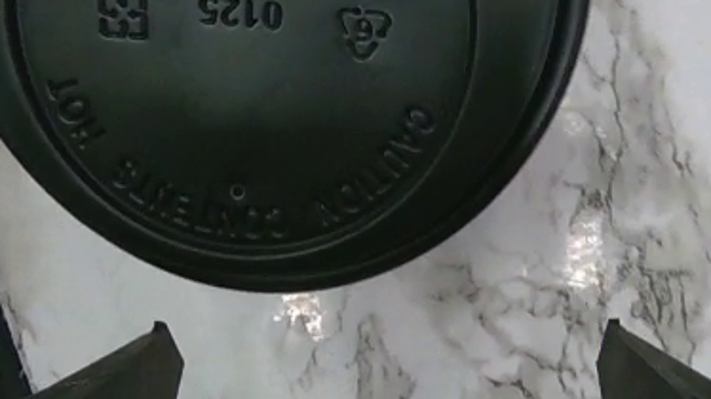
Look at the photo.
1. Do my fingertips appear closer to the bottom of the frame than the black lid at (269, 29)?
yes
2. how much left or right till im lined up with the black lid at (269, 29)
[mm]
12 millimeters to the left
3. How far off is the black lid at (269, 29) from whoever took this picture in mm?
94 millimeters
